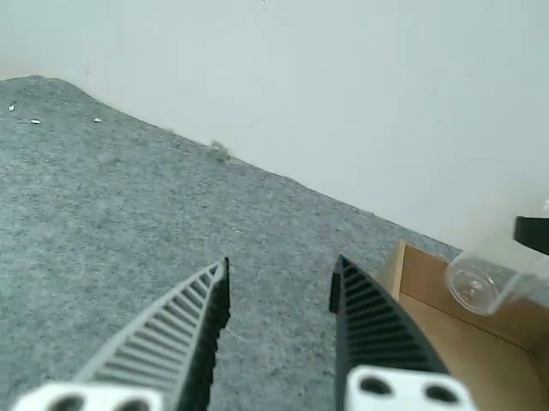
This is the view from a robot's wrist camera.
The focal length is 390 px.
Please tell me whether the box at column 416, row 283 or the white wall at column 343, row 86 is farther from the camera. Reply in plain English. From the camera's viewpoint, the farther of the box at column 416, row 283 and the white wall at column 343, row 86 is the white wall.
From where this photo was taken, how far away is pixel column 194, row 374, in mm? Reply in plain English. Measured from the camera, pixel column 194, row 374 is 86 millimeters away.
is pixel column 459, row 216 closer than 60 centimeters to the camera Yes.
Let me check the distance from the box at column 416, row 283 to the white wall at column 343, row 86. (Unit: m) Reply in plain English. Measured in 3D, the distance from the box at column 416, row 283 to the white wall at column 343, row 86 is 0.233 meters.
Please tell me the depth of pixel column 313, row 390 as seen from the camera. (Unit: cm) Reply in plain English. The camera is separated from pixel column 313, row 390 by 26.3 centimeters.
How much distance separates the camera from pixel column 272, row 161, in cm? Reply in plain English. Pixel column 272, row 161 is at a depth of 51.4 centimeters.
